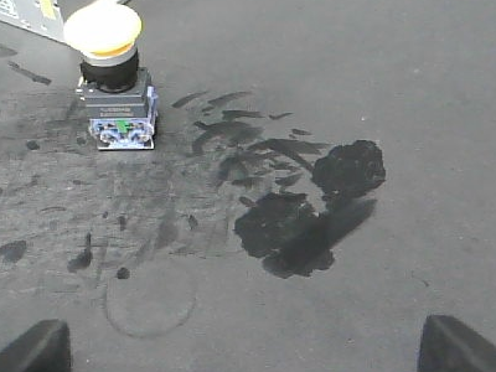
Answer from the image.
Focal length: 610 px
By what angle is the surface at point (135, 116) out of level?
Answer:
approx. 89°
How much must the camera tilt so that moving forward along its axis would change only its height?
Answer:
approx. 43°
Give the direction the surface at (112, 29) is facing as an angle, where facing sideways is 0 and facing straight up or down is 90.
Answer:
approx. 81°
